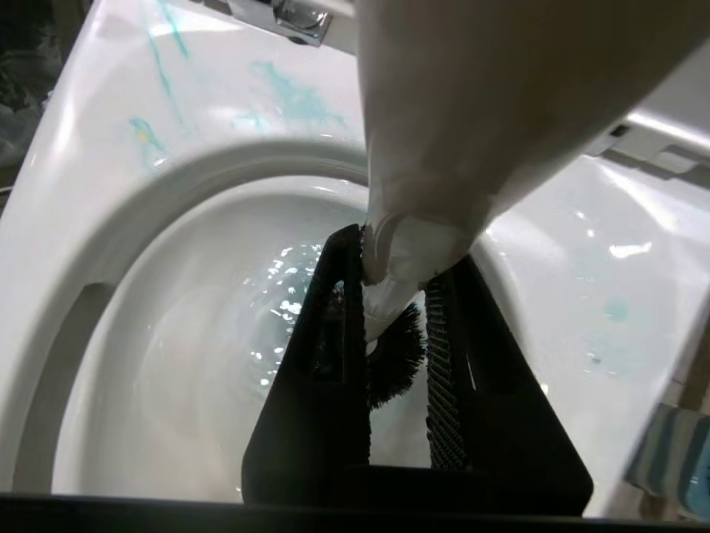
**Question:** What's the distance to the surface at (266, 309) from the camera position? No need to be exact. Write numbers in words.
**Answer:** Forty-three centimetres.

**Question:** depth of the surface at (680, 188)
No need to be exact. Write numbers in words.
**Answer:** Twenty-seven centimetres.

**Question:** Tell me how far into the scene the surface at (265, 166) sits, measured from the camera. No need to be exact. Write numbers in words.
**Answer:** Thirty-one centimetres.

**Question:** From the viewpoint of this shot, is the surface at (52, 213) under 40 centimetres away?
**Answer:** Yes.

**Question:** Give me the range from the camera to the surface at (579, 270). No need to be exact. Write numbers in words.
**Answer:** Twenty-seven centimetres.

